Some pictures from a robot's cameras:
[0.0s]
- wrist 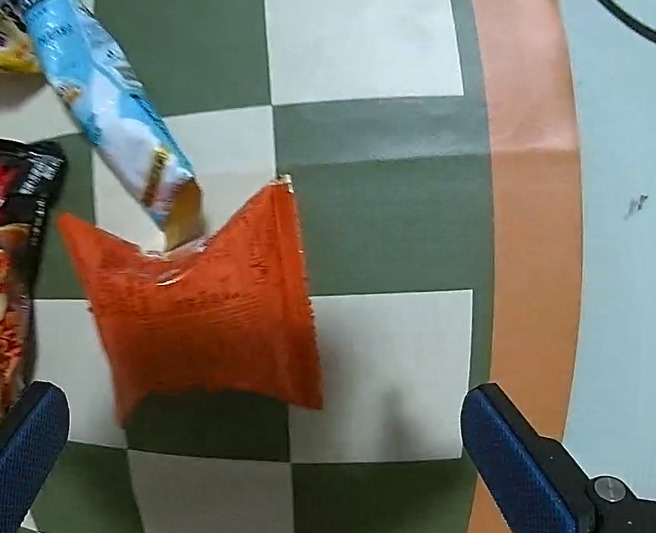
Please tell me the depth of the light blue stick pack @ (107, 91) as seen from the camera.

155 millimetres.

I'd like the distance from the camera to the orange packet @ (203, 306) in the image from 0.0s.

170 millimetres.

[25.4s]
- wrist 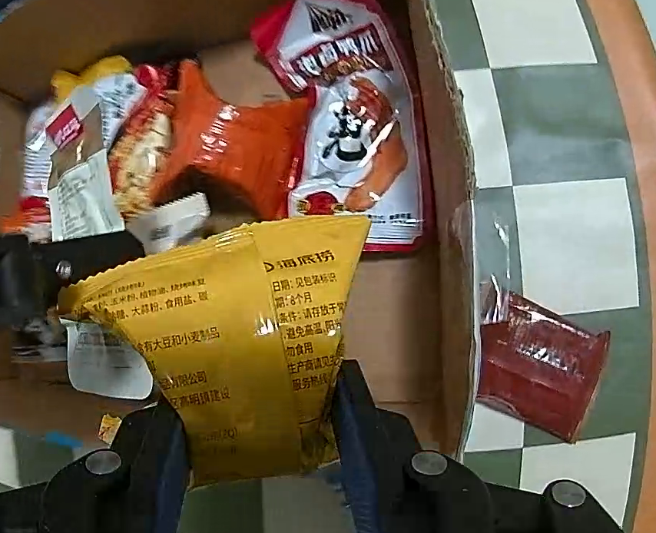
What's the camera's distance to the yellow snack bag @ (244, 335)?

96 millimetres.

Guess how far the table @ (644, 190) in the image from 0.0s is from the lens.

175 millimetres.

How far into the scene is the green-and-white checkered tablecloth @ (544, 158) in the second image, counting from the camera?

253 millimetres.

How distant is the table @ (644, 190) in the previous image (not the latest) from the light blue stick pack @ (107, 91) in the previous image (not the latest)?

227 millimetres.

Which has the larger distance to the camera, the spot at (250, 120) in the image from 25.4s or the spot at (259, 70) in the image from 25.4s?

The spot at (259, 70) in the image from 25.4s.

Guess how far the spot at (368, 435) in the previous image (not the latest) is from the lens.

192 millimetres.

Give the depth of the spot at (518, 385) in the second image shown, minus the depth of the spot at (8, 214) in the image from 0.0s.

73 millimetres.

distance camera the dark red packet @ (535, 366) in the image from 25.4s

239 millimetres.

